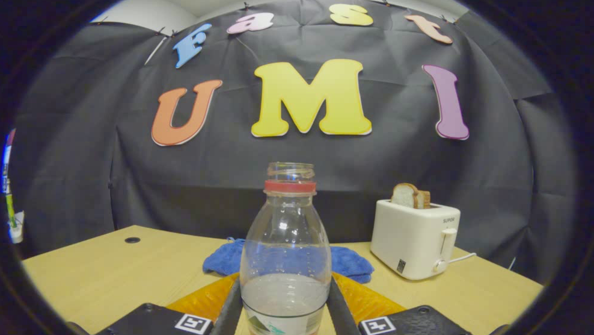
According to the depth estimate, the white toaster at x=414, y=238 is 0.30 m from the camera.
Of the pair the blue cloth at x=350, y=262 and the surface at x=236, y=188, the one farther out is the surface at x=236, y=188.
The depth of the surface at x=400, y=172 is 0.51 m.
